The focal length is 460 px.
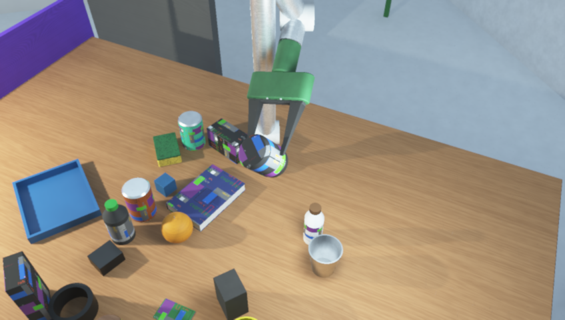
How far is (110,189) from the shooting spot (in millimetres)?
1367

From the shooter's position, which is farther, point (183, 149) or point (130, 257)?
point (183, 149)

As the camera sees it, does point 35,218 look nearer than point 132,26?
Yes

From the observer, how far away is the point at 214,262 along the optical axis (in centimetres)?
119.8

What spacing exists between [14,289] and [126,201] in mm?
340

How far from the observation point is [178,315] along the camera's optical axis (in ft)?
3.597

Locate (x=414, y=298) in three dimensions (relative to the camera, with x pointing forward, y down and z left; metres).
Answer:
(1.132, 0.337, -0.321)

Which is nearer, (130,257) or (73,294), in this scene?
(73,294)

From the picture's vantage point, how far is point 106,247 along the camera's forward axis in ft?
3.892

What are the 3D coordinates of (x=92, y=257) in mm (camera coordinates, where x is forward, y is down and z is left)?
(1164, 245, 477)

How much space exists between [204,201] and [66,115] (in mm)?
660

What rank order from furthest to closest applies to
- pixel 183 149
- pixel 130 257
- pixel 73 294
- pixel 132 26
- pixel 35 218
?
1. pixel 132 26
2. pixel 183 149
3. pixel 35 218
4. pixel 130 257
5. pixel 73 294

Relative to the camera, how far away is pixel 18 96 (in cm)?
167.2

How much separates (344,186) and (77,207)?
2.526 ft

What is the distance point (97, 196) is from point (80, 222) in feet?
0.329

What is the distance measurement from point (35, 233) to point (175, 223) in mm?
399

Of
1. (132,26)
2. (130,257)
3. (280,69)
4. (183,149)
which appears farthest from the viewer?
(132,26)

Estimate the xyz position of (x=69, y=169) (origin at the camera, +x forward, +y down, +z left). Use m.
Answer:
(1.418, 0.030, 0.651)

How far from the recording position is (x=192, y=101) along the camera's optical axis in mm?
1658

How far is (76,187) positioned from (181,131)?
1.138 feet

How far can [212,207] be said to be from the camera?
4.231 feet

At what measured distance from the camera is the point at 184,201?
1.304 meters

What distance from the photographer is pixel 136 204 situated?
1.224 metres
